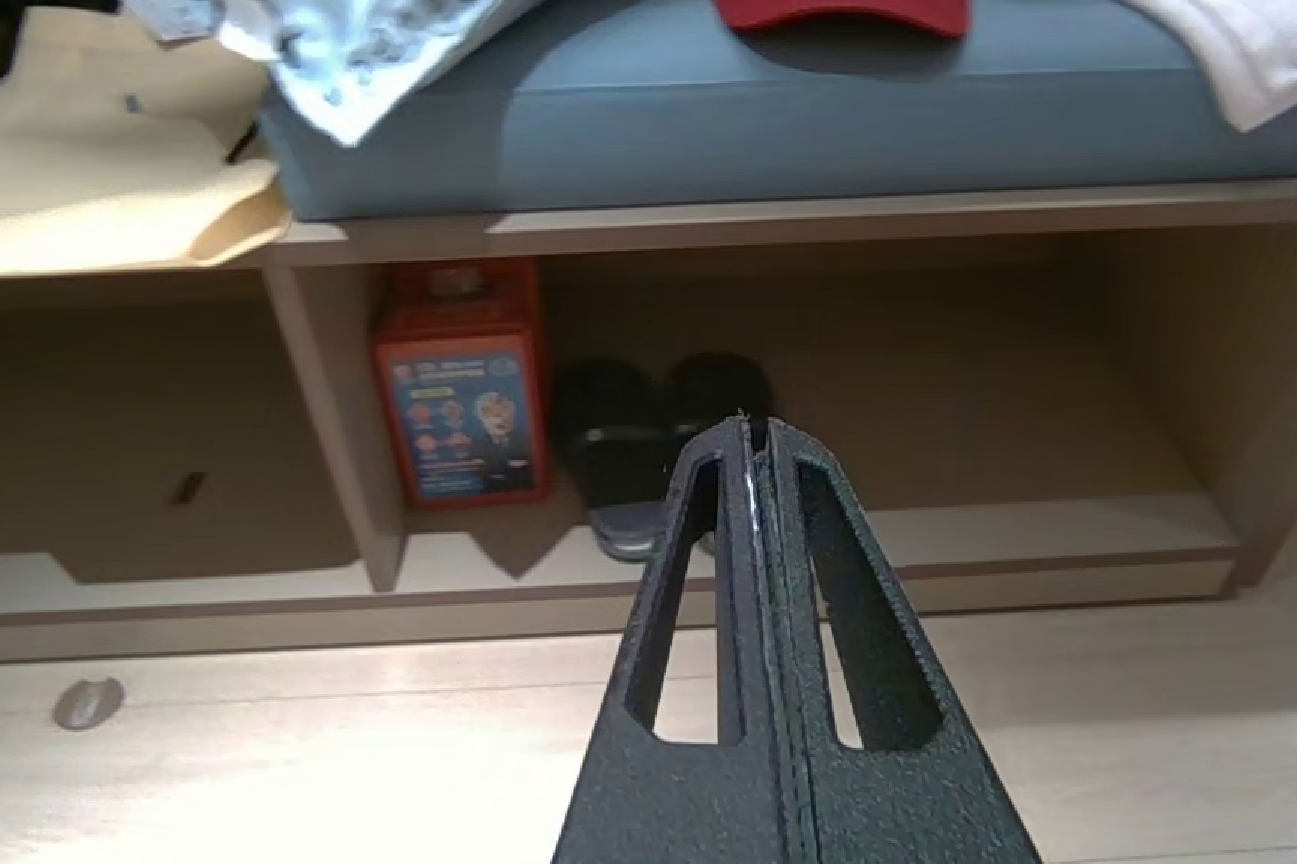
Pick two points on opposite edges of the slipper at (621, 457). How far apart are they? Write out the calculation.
Physical size ≈ 10.5 cm
Edges: (571, 475), (672, 441)
Size in the image = √((672 - 571)² + (475 - 441)²) = 107 px
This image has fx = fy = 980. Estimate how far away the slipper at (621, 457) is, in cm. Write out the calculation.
Depth = focal length × physical size / size in the image = 980 × 10.5 / 107 = 96.2 cm
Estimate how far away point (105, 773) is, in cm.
84.9
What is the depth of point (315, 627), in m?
0.915
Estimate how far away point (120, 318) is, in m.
1.188
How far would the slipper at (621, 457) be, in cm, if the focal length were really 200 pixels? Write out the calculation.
Depth = focal length × physical size / size in the image = 200 × 10.5 / 107 = 19.6 cm
